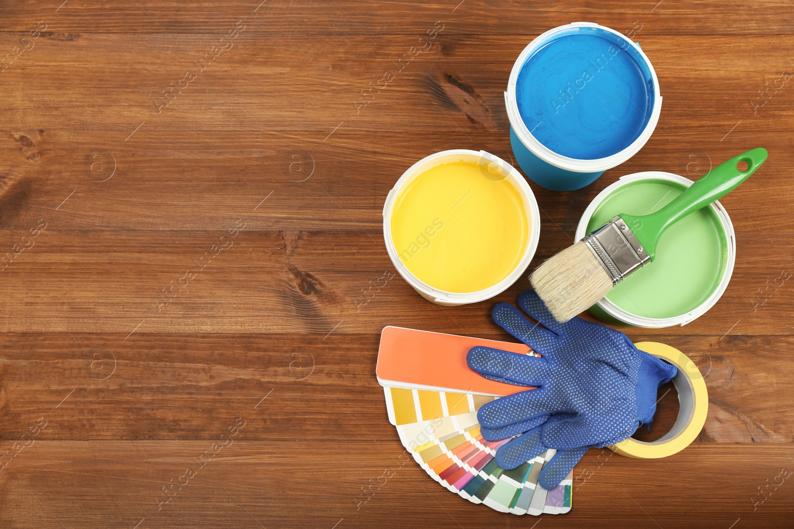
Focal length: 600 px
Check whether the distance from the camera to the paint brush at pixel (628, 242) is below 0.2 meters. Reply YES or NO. NO
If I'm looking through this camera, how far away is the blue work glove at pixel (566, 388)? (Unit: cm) 59.3 centimeters
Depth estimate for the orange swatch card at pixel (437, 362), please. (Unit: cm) 60.3 centimeters
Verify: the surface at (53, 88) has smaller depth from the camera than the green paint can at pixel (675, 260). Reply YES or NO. NO
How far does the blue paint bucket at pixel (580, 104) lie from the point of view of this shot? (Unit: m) 0.543 meters
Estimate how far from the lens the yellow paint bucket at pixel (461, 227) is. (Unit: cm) 55.3 centimeters
